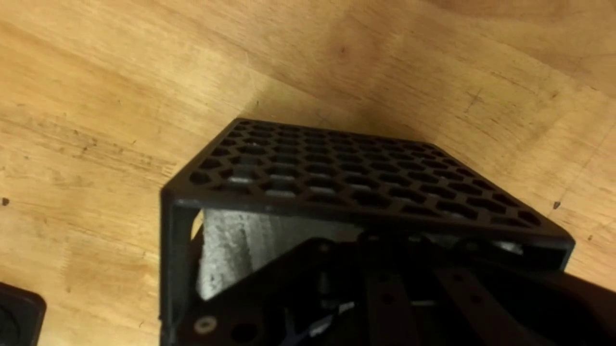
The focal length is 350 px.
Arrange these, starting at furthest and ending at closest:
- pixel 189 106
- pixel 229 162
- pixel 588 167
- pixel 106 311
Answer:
1. pixel 106 311
2. pixel 588 167
3. pixel 189 106
4. pixel 229 162

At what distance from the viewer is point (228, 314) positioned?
8.4 cm

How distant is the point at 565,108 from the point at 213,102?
0.232 m

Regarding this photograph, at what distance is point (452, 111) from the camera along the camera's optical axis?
0.234 meters

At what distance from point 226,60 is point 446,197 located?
0.507 feet

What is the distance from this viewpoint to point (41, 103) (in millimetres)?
227

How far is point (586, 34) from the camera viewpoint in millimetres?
220

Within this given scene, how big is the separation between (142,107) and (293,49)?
10.5 cm

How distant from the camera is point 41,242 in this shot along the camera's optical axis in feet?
0.848

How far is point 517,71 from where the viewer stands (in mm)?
227

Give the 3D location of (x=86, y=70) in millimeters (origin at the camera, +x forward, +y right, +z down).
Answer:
(221, -139, -66)

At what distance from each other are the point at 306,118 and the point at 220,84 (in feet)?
0.195

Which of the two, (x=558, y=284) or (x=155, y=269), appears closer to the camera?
(x=558, y=284)

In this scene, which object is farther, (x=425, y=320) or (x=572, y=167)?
(x=572, y=167)

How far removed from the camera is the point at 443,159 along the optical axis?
0.640 ft

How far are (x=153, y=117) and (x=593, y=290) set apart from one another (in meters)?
0.234

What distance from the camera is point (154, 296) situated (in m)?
0.276

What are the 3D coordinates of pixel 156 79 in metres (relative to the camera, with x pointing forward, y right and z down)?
(0.223, -0.097, -0.061)

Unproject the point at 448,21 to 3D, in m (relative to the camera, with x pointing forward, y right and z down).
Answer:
(0.216, 0.085, -0.094)

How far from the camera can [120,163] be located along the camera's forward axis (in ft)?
0.789

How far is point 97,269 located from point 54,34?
0.165m

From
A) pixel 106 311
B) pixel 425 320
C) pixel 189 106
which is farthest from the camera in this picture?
pixel 106 311

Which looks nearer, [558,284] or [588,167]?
[558,284]
